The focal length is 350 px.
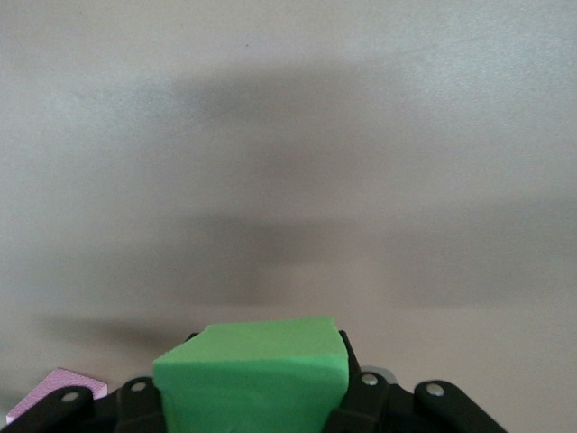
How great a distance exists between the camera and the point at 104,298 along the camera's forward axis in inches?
12.78

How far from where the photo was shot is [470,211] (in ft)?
0.770

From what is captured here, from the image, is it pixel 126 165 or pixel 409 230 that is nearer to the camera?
pixel 409 230

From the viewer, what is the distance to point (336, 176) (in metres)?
0.243

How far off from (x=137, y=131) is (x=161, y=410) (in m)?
0.214

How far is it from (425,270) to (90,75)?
0.282m

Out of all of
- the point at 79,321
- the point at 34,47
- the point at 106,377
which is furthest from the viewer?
the point at 106,377

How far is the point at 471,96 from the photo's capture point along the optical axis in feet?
0.690

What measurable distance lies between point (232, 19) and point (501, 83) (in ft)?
0.556

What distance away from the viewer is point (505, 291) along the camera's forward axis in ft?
0.820

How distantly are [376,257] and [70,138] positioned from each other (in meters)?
0.254

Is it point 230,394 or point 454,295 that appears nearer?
point 230,394

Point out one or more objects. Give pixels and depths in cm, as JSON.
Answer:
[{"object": "green block", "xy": [253, 379], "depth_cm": 10.2}]

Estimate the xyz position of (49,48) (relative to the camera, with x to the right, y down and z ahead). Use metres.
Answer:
(-0.174, -0.122, 0.249)

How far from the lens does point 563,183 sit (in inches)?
8.57

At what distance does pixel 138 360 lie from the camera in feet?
1.134

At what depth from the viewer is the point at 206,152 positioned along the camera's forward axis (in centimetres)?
25.5

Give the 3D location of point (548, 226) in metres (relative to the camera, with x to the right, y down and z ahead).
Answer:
(0.171, 0.006, 0.229)
